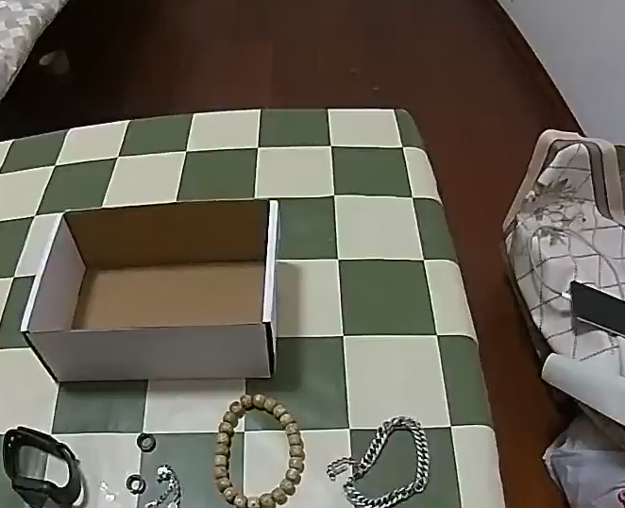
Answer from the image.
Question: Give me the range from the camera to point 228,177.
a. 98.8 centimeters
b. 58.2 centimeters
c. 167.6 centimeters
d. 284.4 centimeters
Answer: b. 58.2 centimeters

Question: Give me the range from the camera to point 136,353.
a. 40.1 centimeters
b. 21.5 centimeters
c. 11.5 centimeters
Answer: a. 40.1 centimeters

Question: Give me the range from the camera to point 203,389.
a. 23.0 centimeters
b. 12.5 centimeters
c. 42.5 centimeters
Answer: c. 42.5 centimeters

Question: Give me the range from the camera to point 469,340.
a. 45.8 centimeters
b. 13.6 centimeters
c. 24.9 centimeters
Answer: a. 45.8 centimeters

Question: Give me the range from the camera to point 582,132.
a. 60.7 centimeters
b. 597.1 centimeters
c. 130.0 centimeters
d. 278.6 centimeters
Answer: c. 130.0 centimeters

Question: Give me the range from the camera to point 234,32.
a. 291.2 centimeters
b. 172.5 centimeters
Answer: b. 172.5 centimeters

